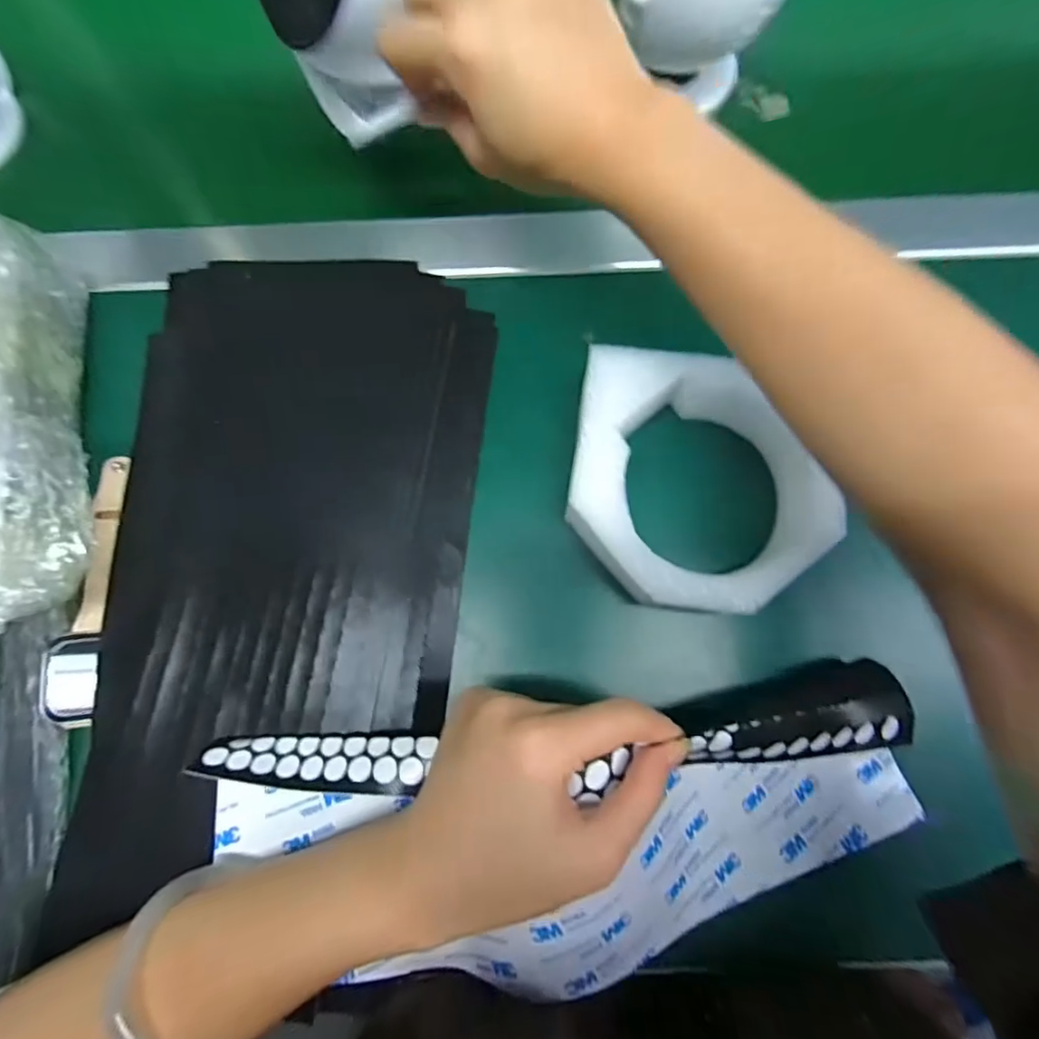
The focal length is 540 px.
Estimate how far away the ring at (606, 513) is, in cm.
25.9
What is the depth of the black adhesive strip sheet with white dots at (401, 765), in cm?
22.8
